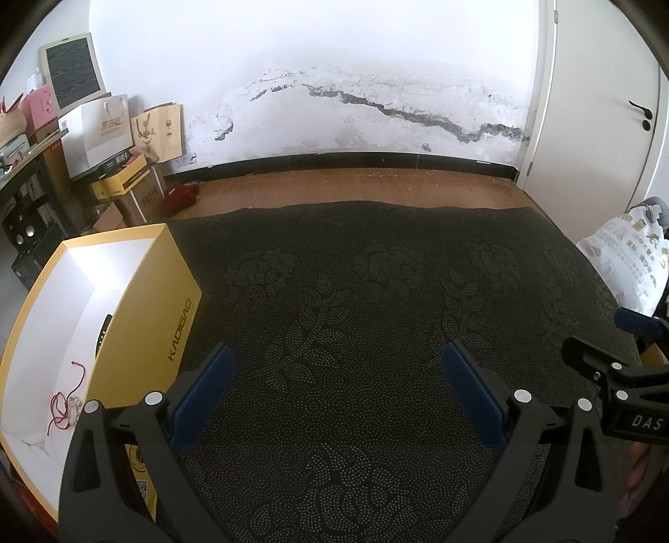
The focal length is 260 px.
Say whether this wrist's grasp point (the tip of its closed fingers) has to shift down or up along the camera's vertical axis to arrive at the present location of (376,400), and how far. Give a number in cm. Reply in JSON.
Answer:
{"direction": "down", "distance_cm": 8.1}

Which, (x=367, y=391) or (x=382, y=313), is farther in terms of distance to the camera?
(x=382, y=313)

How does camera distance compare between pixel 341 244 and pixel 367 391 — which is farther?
pixel 341 244

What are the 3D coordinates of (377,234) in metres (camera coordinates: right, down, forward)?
(0.060, -0.052, 0.359)

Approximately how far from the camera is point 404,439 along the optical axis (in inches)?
7.04

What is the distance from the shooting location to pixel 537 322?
0.809 feet

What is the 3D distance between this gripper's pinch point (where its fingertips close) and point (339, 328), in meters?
0.130

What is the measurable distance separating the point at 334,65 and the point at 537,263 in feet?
4.408

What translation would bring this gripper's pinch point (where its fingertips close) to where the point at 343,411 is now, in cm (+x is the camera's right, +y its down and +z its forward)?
(0.7, 8.8, 6.9)

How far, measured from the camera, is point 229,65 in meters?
0.968

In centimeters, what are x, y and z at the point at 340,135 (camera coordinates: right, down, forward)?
(3.1, -79.0, 135.2)

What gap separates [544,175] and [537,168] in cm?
7.9

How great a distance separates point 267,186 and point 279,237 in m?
1.148

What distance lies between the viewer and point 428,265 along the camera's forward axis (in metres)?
0.315

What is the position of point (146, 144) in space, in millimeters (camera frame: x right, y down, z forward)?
(-1111, -743, 1070)

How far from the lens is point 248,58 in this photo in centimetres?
96.2

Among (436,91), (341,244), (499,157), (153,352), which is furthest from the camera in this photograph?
(499,157)

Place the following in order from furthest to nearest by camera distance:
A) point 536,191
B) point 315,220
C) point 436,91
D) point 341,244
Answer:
point 536,191 → point 436,91 → point 315,220 → point 341,244

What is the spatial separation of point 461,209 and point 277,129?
1263 millimetres

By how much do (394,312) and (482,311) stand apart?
4.28 inches

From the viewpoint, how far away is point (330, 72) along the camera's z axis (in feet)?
3.522

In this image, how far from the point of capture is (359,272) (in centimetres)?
30.9

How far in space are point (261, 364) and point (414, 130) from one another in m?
1.544

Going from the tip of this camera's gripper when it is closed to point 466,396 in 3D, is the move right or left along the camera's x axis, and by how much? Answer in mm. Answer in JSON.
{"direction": "right", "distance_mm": 51}

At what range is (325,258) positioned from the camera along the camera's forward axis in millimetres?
327

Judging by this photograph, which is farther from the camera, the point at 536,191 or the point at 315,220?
the point at 536,191

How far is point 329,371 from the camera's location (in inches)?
8.90
